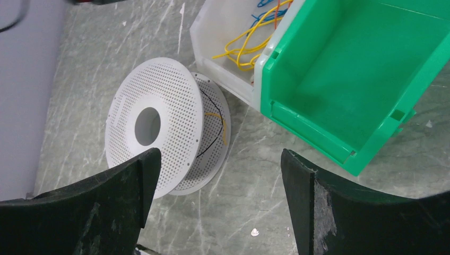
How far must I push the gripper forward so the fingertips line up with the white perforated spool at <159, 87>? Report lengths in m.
0.164
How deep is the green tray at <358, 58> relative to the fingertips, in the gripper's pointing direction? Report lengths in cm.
13.8
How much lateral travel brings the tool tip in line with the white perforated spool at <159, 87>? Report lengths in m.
left: 0.091
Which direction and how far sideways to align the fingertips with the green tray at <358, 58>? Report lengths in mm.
right: 148
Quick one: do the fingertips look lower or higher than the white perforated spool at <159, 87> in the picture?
lower
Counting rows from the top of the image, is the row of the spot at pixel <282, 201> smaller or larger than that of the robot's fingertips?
larger
